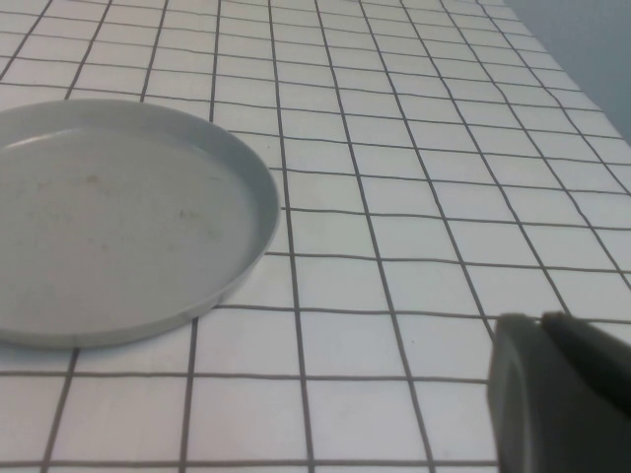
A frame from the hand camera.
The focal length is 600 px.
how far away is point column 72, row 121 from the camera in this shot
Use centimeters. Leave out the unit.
36.9
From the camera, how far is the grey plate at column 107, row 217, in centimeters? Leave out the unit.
32.1
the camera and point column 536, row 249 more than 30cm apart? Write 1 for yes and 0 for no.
1
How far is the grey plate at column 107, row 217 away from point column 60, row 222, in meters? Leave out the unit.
0.023
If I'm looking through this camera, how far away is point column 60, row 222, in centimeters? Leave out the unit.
31.3
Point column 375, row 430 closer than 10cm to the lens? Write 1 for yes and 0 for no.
0
